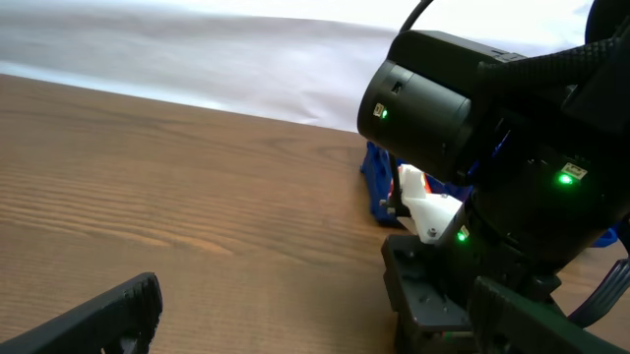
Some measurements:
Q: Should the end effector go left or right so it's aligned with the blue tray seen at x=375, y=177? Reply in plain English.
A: Right, I think.
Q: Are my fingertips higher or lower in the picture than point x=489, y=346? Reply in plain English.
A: In the picture, the fingertips appear higher than point x=489, y=346.
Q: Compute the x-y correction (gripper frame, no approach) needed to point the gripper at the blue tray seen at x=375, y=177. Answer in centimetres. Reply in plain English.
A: Move 6.9 cm right and 11.4 cm down.
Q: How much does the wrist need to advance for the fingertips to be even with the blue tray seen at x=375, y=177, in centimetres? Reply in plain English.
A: 31.2 cm forward.
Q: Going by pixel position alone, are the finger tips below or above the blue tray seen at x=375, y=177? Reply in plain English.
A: The finger tips appear below the blue tray seen at x=375, y=177 in the picture.
